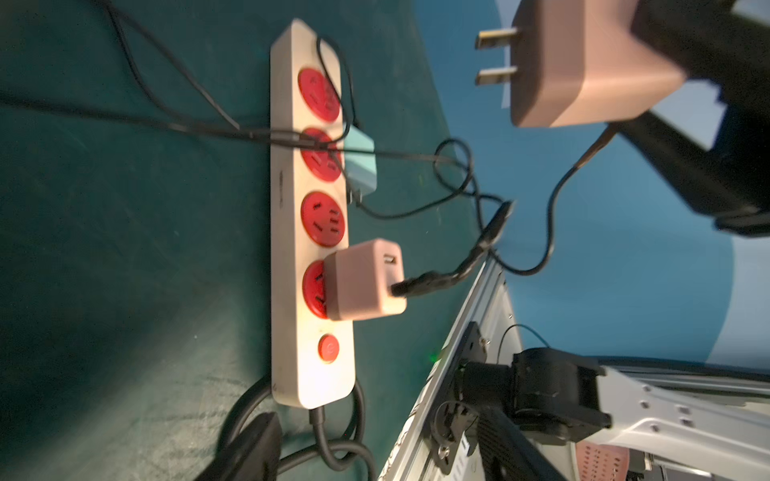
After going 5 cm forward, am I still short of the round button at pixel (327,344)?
Yes
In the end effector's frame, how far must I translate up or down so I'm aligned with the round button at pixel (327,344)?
Down 3.4 cm
